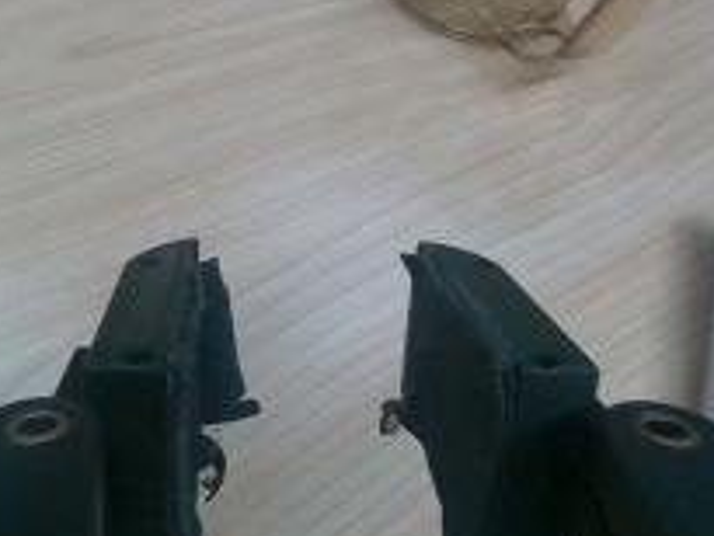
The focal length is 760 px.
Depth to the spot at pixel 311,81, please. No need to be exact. 10 inches
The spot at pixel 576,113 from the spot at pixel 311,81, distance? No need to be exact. 4 inches
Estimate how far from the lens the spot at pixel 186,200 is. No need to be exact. 9 inches
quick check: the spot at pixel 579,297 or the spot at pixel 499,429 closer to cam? The spot at pixel 499,429
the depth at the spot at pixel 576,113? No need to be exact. 11 inches
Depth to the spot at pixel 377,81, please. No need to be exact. 10 inches
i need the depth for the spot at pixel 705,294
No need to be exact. 10 inches
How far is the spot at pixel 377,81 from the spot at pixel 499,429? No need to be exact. 8 inches
